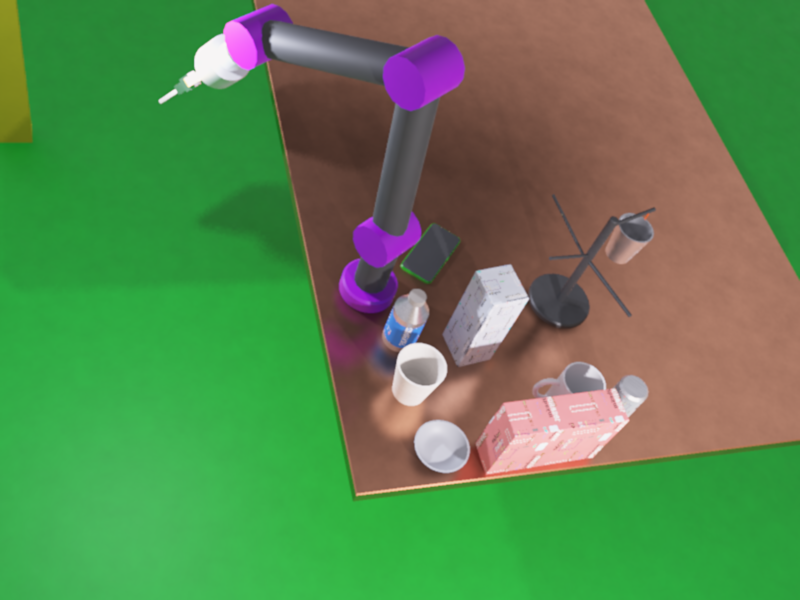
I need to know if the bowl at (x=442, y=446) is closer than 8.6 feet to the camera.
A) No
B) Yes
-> B
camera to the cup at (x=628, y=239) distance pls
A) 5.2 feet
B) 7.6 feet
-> A
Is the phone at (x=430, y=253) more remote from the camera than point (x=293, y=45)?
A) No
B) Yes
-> B
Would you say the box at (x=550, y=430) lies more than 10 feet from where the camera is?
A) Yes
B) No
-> B
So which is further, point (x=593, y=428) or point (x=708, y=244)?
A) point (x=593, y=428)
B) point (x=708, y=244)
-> B
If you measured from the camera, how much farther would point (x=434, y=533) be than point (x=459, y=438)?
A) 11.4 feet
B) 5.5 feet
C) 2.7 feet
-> C
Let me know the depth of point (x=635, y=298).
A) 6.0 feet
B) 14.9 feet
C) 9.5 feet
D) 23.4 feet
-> A
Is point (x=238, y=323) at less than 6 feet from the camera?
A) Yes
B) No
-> B
